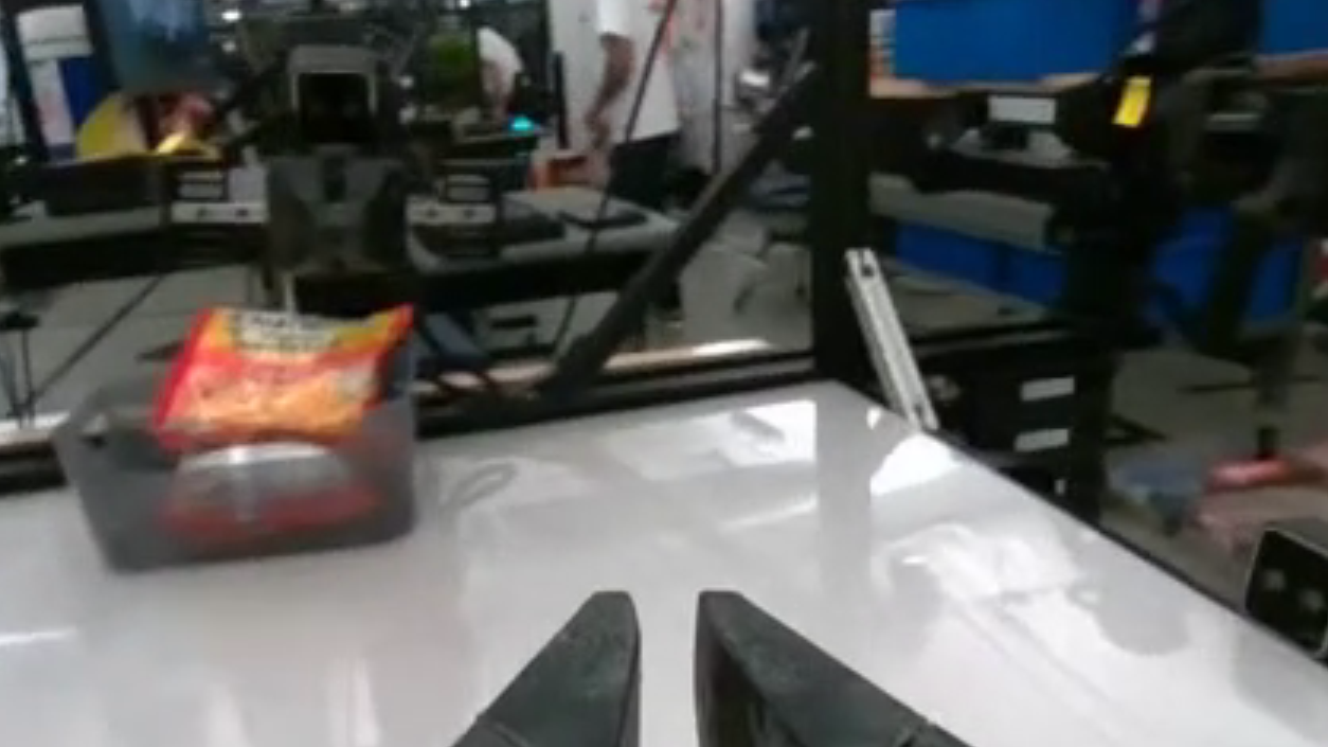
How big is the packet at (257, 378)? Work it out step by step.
Physical span ≈ 13.2 cm
Opposite edges: (166, 380), (382, 376)
Apparent span = sqrt((382 - 166)^2 + (380 - 376)^2) = 216 px
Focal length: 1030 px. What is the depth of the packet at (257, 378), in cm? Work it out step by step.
Depth = focal length * physical span / apparent span = 1030 * 13.2 / 216 = 62.9 cm
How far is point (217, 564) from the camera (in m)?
0.577
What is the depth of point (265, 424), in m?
0.587
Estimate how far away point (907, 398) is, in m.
0.716
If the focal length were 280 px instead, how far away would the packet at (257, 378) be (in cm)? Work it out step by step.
Depth = focal length * physical span / apparent span = 280 * 13.2 / 216 = 17.1 cm
